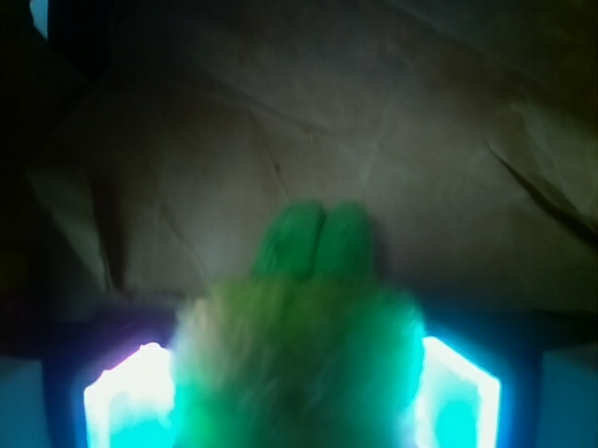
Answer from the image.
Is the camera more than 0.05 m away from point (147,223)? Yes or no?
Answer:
Yes
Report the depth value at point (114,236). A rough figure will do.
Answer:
Close to 0.08 m.
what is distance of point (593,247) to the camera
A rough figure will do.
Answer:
That's 0.08 m.
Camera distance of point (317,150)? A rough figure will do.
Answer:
Approximately 0.09 m.
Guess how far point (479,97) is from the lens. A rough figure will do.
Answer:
0.08 m.
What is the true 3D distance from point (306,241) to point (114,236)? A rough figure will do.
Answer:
My estimate is 0.05 m.
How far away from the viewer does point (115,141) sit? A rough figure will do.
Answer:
Point (115,141) sits about 0.08 m away.
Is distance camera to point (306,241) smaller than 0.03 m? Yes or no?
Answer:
No
